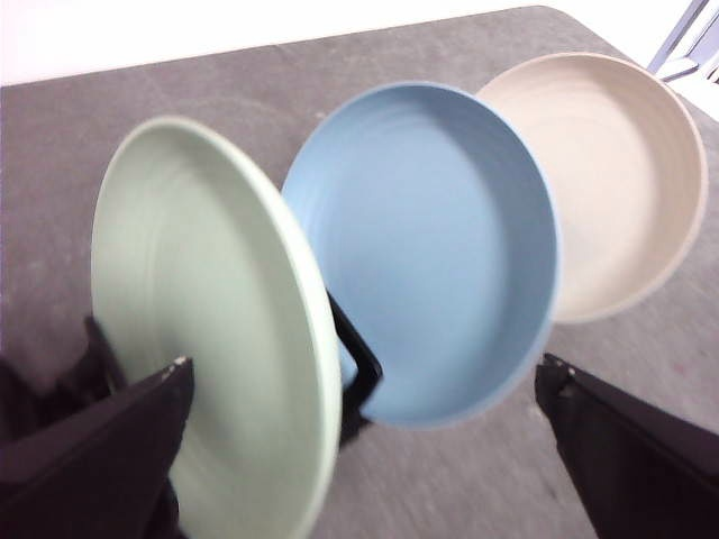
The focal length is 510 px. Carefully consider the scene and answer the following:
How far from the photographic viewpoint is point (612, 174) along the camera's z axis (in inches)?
15.20

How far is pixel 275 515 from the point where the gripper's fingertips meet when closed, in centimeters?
11.3

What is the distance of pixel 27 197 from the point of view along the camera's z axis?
0.397m

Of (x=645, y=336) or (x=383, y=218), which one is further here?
(x=645, y=336)

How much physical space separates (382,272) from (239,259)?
12.0 cm

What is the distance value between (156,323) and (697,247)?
1.786 feet

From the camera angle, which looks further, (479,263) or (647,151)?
(647,151)

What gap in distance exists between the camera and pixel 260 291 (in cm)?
22.6

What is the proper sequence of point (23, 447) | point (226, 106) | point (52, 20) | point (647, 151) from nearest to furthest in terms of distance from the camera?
1. point (23, 447)
2. point (647, 151)
3. point (52, 20)
4. point (226, 106)

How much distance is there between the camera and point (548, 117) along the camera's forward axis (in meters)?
0.411

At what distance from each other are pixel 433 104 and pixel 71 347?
0.275 meters

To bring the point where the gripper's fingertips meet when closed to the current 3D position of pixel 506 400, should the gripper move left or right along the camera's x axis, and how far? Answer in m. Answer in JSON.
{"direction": "right", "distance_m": 0.028}

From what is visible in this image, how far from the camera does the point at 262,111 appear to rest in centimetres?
52.9

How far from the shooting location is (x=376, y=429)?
34.7 cm

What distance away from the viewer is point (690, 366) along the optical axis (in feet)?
1.456

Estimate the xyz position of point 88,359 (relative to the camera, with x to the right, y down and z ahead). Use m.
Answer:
(-0.161, 0.052, 0.295)

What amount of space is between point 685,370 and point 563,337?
0.112m

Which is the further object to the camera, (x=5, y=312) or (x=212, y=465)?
(x=5, y=312)

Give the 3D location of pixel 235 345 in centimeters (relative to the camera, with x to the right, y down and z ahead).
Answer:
(-6.3, 3.6, 24.4)

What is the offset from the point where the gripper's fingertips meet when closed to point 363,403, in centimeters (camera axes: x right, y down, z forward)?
(-0.3, 5.5, 18.0)

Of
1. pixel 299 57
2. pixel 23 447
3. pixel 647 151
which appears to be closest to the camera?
pixel 23 447

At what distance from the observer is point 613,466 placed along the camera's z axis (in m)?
0.082

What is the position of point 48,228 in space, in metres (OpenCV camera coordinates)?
(-0.239, -0.031, 0.384)

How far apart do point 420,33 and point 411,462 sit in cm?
58.3

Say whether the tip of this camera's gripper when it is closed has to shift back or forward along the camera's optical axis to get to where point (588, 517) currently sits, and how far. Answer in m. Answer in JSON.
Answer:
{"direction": "back", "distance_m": 0.058}

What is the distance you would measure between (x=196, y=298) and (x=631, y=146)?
12.80 inches

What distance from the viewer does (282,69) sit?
0.582 meters
